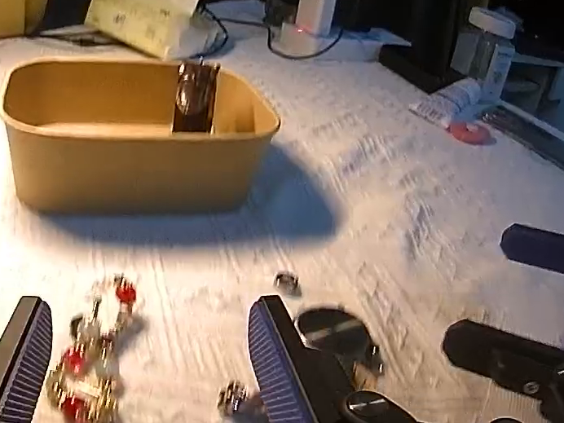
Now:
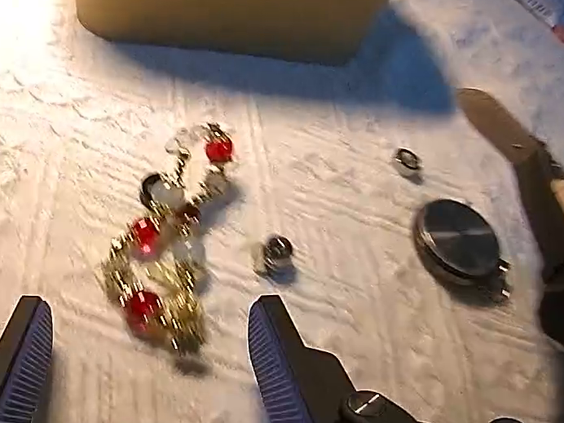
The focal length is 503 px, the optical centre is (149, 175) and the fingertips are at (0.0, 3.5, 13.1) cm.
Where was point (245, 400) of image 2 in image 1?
out of view
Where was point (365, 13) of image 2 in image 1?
[247, 168]
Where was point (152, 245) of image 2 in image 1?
[79, 366]
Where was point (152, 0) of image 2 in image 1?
[72, 182]
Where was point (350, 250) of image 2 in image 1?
[235, 357]
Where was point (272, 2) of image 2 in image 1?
[167, 172]
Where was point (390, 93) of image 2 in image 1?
[275, 227]
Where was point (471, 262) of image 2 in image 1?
[339, 350]
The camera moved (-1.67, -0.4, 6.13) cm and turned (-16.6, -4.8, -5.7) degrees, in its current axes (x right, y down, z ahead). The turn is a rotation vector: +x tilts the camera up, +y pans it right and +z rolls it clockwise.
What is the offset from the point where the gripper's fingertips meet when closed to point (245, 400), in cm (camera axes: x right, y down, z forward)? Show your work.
Match in image 1: out of view, so can't triangulate
Estimated depth ≈ 12.3 cm
Right of the camera ≈ 2.6 cm
Down from the camera ≈ 6.0 cm
Offset = (right, down, depth) - fingertips = (2.6, 6.0, 12.3) - (0.0, 3.5, 13.1) = (2.6, 2.5, -0.8) cm
Between the fingers? no
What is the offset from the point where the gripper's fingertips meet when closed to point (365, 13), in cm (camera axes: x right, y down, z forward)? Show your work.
Match in image 1: (247, 168)
Lens distortion: too large to triangulate
Estimated depth ≈ 20.4 cm
Right of the camera ≈ 9.8 cm
Down from the camera ≈ -7.3 cm
Offset = (right, down, depth) - fingertips = (9.8, -7.3, 20.4) - (0.0, 3.5, 13.1) = (9.8, -10.8, 7.3) cm
Between the fingers? no
